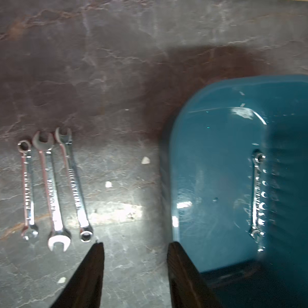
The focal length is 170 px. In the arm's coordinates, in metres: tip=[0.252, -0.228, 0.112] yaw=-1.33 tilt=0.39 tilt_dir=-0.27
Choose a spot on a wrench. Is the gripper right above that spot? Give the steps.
Wrench: at (258, 194)
Going straight down, the gripper lands at: (118, 187)
Offset right in the image ≈ 0.182 m
Offset up in the image ≈ -0.019 m
Image right, in the arm's axes = (cos(yaw), sin(yaw)) = (cos(-1.33), sin(-1.33)) = (0.238, -0.971)
Image up, in the arm's axes = (-sin(yaw), cos(yaw)) = (0.971, 0.238)
Move = offset right · image right + offset up · image up = 0.182 · (0.238, -0.971) + (-0.019) · (0.971, 0.238) = (0.025, -0.181) m
New position = tip + move = (0.252, -0.228) + (0.025, -0.181) = (0.277, -0.409) m
Distance to move = √(0.025² + (-0.181)²) = 0.183 m
Lined up (within 0.02 m)? 0.183 ≥ 0.02, so no
